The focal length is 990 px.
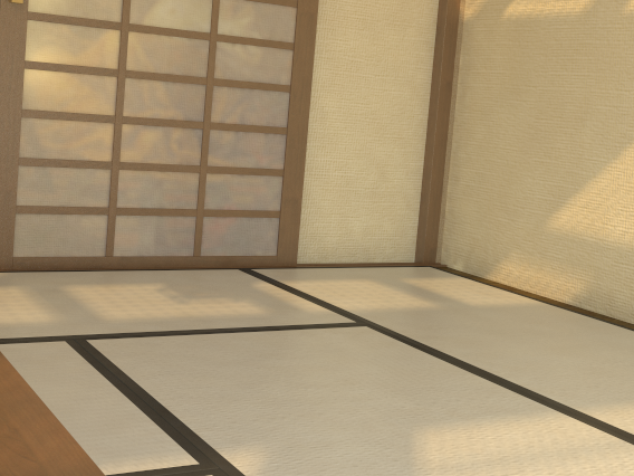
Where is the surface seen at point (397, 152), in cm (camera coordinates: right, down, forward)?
(38, -40, 465)

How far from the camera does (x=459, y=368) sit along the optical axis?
9.38 feet

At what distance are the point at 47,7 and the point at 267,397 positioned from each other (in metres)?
1.95

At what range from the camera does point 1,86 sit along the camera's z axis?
3.61m

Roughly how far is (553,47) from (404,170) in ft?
3.10

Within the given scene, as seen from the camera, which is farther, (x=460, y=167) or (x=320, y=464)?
(x=460, y=167)

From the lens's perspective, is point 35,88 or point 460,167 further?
point 460,167

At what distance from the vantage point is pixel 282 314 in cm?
337

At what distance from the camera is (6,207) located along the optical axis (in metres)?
3.69

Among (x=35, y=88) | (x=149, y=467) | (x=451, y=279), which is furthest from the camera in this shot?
(x=451, y=279)

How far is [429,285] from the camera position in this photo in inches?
164

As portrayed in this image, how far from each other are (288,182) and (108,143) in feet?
2.67

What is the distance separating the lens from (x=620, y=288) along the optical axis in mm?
3813

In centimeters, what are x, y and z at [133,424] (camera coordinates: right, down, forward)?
(-40, 40, 217)

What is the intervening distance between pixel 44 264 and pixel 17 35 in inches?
34.1

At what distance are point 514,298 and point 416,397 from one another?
1.58 m

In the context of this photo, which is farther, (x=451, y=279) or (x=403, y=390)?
(x=451, y=279)

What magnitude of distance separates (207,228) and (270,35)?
85 cm

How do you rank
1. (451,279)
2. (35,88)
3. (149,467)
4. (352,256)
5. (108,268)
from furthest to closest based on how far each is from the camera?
1. (352,256)
2. (451,279)
3. (108,268)
4. (35,88)
5. (149,467)

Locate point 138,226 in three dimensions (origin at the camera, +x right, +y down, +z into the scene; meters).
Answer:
(-0.71, -0.05, 3.98)

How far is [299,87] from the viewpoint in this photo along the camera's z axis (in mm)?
4220

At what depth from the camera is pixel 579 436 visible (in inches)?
92.0

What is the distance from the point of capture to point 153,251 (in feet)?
13.2
